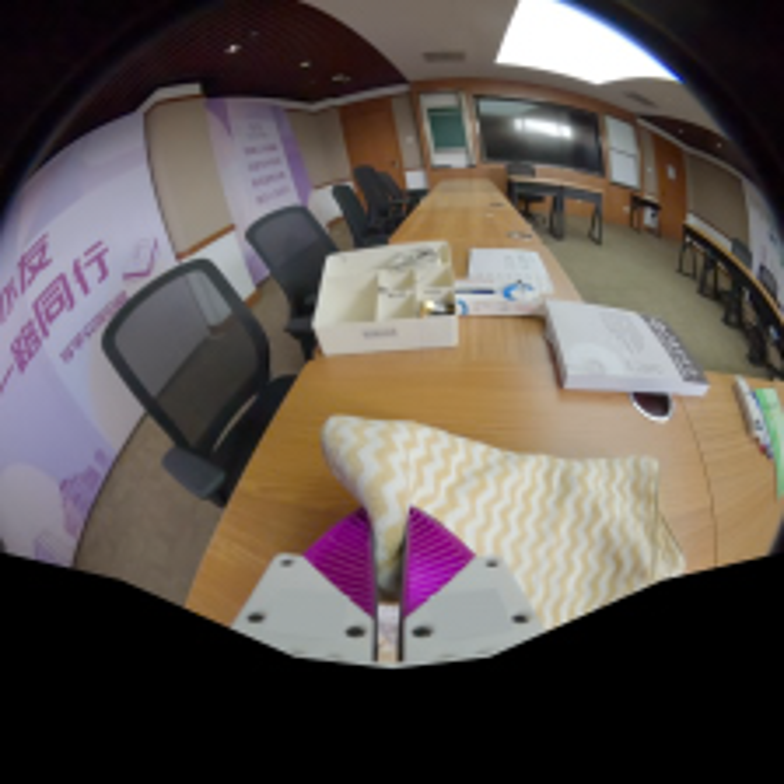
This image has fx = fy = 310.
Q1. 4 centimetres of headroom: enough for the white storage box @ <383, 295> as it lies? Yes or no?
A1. No.

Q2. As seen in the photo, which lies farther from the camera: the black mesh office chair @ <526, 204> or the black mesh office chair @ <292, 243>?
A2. black mesh office chair @ <526, 204>

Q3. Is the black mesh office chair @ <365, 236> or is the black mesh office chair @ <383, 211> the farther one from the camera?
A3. black mesh office chair @ <383, 211>

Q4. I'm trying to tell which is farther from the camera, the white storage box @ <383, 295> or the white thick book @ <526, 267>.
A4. white thick book

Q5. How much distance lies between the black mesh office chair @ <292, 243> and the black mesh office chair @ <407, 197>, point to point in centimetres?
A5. 140.9

